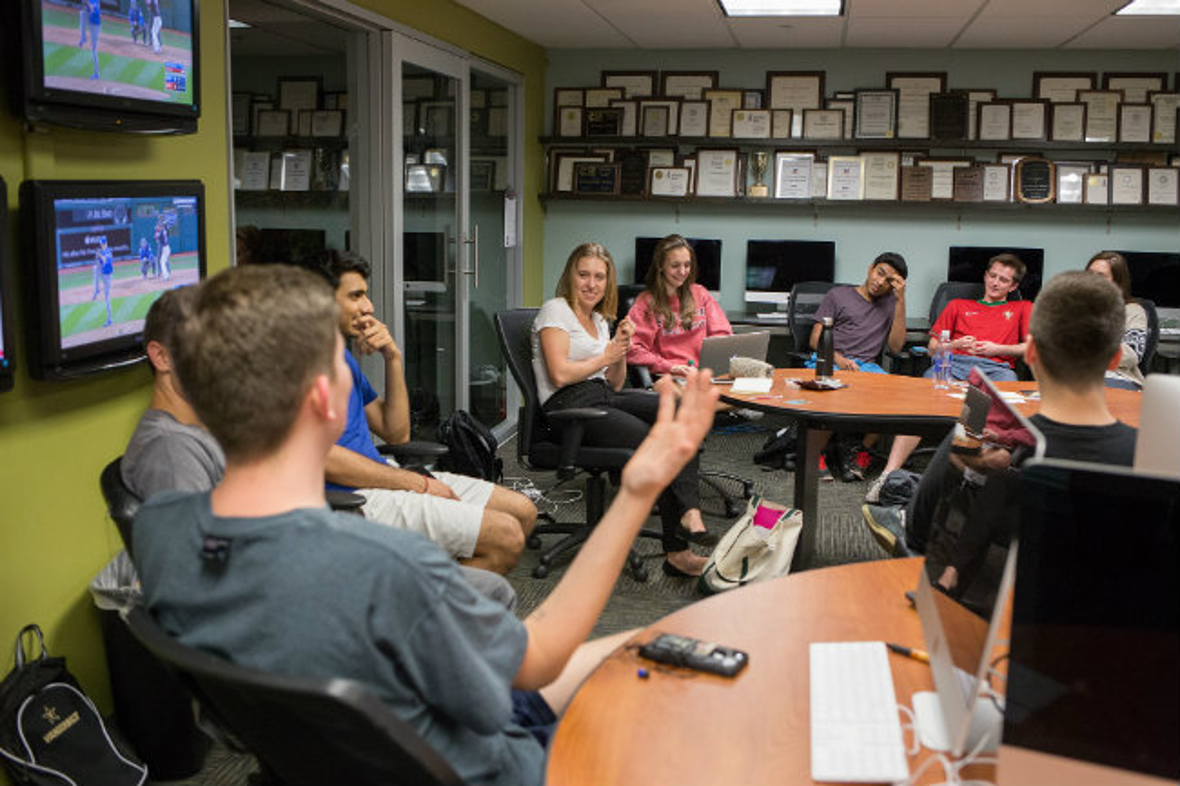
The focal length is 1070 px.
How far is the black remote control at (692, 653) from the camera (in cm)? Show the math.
Edge pixels: (638, 644), (747, 665)
True span across the line of sight ≈ 15.3 cm
Apparent span = √((747 - 638)² + (665 - 644)²) = 111 px
Distance from the camera = focal length · true span / apparent span = 1070 · 15.3 / 111 = 147.5 cm
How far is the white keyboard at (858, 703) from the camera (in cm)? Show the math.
Edge pixels: (858, 642), (858, 783)
True span across the line of sight ≈ 17.3 cm
Apparent span = 783 - 642 = 141 px
Distance from the camera = focal length · true span / apparent span = 1070 · 17.3 / 141 = 131.3 cm
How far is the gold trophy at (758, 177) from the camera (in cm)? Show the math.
Edge pixels: (758, 151), (758, 198)
True span across the line of sight ≈ 29.3 cm
Apparent span = 198 - 151 = 47 px
Distance from the camera = focal length · true span / apparent span = 1070 · 29.3 / 47 = 667.0 cm
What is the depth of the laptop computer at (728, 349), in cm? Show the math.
Edge pixels: (699, 359), (768, 349)
True span across the line of sight ≈ 29.0 cm
Apparent span = √((768 - 699)² + (359 - 349)²) = 70 px
Distance from the camera = focal length · true span / apparent span = 1070 · 29.0 / 70 = 443.3 cm
